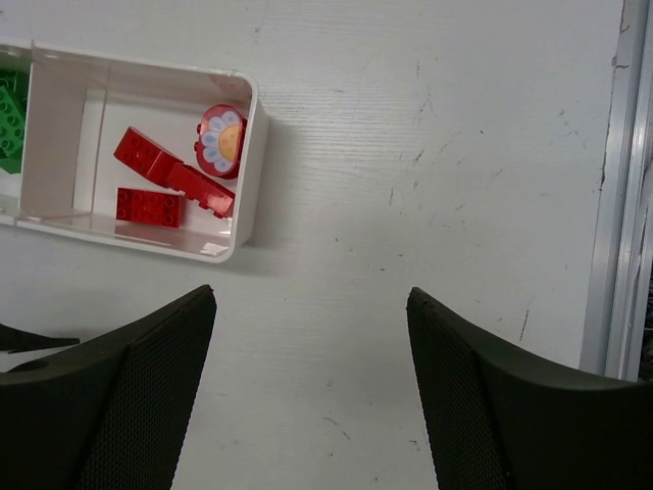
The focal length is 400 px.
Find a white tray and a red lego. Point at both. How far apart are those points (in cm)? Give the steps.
White tray: at (87, 96), depth ≈ 39.1 cm
Red lego: at (139, 206), depth ≈ 38.0 cm
Difference across the image ≈ 12.5 cm
Depth difference = 39.1 - 38.0 = 1.1 cm
Total distance = √(difference across the image² + depth difference²) = √(12.5² + 1.1²) = 12.5 cm
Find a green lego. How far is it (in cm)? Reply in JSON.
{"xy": [12, 112], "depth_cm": 36.6}
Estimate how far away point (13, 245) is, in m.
0.419
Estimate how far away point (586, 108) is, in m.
0.352
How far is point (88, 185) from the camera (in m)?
0.402
